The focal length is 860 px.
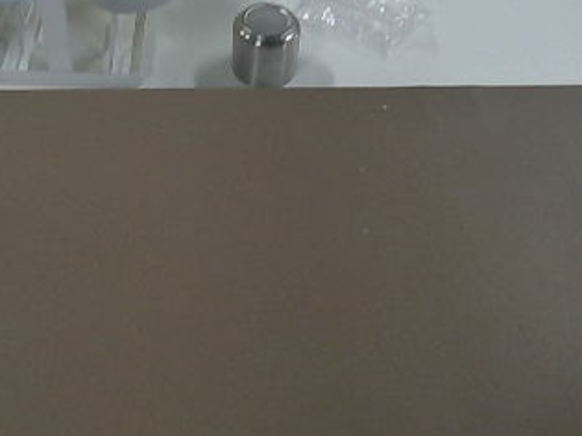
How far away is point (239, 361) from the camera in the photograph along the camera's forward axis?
0.445 m

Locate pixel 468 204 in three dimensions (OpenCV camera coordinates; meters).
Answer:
(0.108, -0.009, 0.527)

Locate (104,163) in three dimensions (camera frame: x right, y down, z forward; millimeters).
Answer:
(-115, -33, 524)

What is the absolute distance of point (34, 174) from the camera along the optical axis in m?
0.514

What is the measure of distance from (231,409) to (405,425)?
86 mm

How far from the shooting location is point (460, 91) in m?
0.594

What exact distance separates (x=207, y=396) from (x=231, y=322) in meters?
0.045

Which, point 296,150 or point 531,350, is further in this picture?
point 296,150

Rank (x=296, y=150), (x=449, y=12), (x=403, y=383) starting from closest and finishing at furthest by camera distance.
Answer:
1. (x=403, y=383)
2. (x=296, y=150)
3. (x=449, y=12)

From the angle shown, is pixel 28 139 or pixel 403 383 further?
pixel 28 139

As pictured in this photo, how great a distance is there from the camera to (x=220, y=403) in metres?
0.429

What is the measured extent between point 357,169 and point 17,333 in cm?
22.6

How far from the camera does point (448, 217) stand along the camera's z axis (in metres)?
0.520

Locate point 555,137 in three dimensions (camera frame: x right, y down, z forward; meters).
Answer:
(0.174, -0.053, 0.571)

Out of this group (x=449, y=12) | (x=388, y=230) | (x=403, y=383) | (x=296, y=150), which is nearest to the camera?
(x=403, y=383)

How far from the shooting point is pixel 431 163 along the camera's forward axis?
54.7cm

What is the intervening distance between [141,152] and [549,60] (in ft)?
1.398

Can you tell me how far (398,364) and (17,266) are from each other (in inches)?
8.38

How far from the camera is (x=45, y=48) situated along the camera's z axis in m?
0.728

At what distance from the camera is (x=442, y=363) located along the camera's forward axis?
45.4 cm

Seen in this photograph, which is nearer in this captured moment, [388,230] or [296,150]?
[388,230]

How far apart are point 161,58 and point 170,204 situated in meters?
0.275

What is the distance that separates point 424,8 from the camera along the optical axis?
82.4 cm
